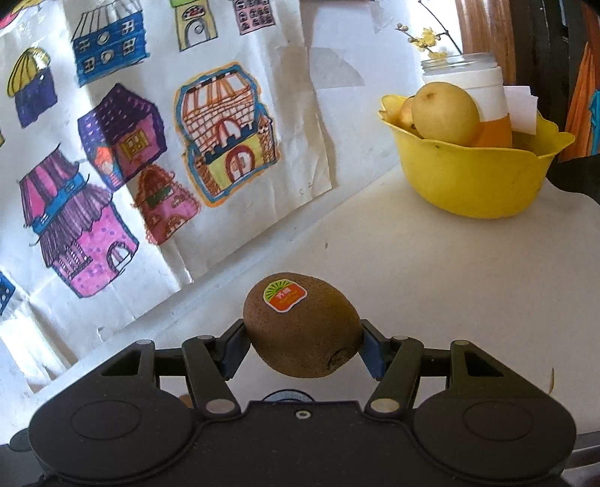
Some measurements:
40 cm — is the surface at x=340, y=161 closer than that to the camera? Yes.
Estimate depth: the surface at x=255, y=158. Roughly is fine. Approximately 23 cm.
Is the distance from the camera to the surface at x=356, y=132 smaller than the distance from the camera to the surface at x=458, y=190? No.
